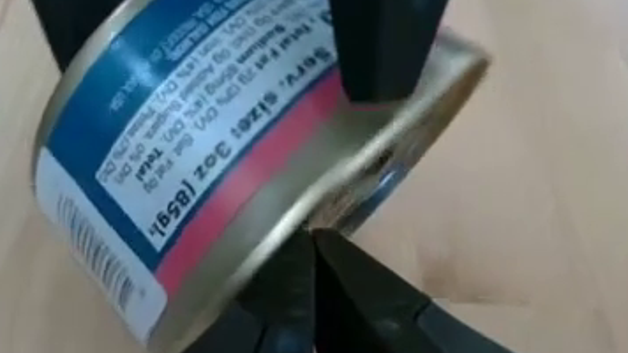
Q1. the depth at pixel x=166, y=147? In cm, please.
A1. 8.5

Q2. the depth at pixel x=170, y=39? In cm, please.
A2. 9.0

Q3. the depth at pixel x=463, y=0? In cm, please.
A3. 25.7

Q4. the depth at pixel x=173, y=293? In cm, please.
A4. 8.6

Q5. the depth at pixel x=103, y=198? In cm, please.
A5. 8.9

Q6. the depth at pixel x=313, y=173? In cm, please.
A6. 8.2

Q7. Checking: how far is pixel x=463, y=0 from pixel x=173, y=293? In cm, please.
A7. 21.3

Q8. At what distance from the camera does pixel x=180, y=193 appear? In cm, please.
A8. 8.4

